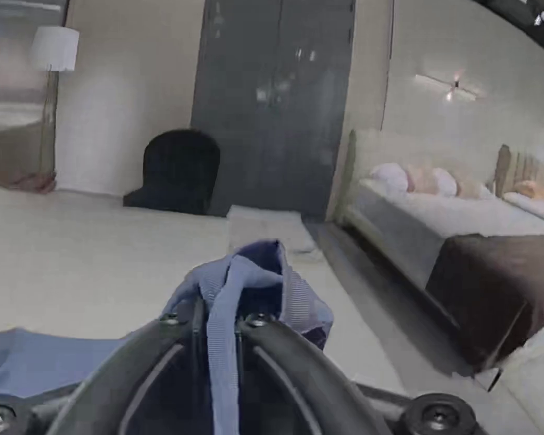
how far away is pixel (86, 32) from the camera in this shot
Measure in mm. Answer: Around 1947 mm
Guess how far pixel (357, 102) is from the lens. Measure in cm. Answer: Around 268.9 cm
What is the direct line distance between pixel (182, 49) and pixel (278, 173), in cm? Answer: Around 146.2 cm
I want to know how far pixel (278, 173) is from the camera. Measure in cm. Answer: Around 280.8 cm
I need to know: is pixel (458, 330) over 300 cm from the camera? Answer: No
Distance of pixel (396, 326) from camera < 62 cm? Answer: No
